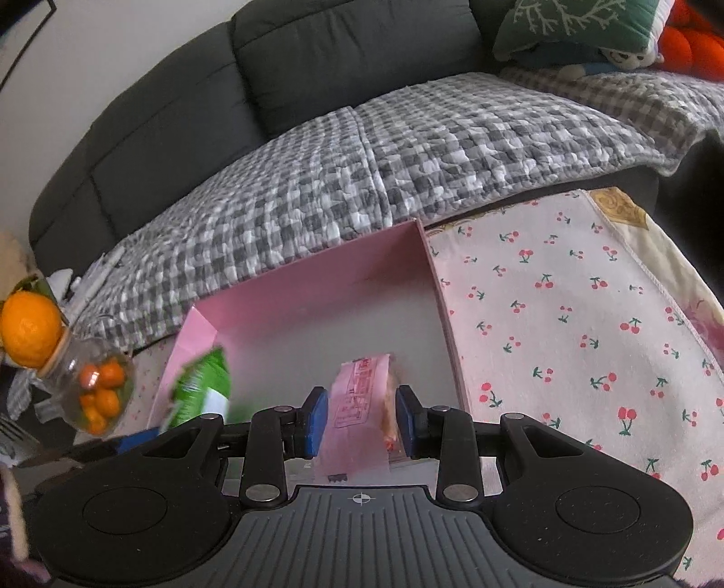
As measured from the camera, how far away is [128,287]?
41.2cm

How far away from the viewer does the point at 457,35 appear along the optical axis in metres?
0.53

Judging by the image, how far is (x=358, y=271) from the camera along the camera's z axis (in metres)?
0.30

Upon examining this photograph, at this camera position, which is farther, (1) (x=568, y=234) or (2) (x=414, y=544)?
(1) (x=568, y=234)

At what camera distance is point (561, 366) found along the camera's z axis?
0.598ft

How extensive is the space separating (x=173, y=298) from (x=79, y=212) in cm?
86.9

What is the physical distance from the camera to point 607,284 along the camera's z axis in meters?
0.20

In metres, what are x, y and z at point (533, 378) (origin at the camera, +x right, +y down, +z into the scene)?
(0.105, 0.040, 0.186)

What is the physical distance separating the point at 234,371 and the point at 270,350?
4.3 centimetres

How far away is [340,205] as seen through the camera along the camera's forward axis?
12.53 inches

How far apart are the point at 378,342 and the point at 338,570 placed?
0.22 metres

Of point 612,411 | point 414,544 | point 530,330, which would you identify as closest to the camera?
point 414,544

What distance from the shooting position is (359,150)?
360 millimetres

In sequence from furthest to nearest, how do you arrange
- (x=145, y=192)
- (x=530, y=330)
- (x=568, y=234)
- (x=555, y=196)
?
(x=145, y=192) → (x=555, y=196) → (x=568, y=234) → (x=530, y=330)

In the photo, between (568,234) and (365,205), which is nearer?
(568,234)

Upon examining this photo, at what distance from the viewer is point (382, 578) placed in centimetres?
3.7

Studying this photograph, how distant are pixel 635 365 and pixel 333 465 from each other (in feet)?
0.60

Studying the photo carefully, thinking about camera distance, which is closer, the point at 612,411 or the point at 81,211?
the point at 612,411

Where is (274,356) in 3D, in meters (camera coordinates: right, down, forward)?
(-0.079, 0.039, 0.293)

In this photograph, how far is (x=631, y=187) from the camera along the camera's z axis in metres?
0.26

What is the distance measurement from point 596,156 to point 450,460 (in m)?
0.34

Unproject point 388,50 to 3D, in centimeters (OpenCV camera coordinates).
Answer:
(5.4, -55.3, 55.5)

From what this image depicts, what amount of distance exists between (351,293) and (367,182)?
114mm
